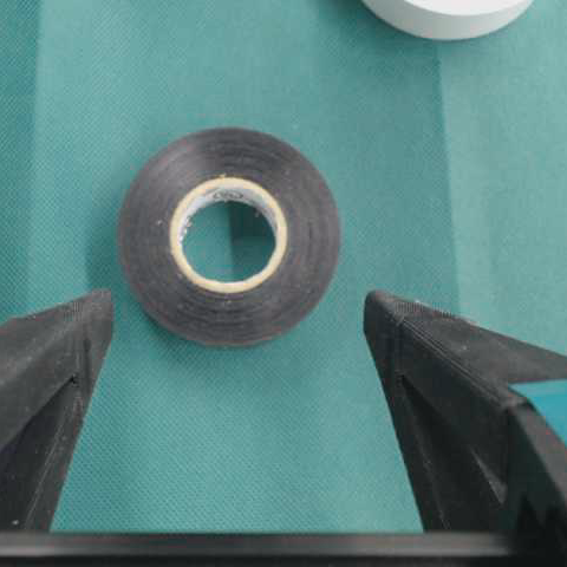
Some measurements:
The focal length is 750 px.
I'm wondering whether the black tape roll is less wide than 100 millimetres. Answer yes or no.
yes
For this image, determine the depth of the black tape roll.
238 millimetres
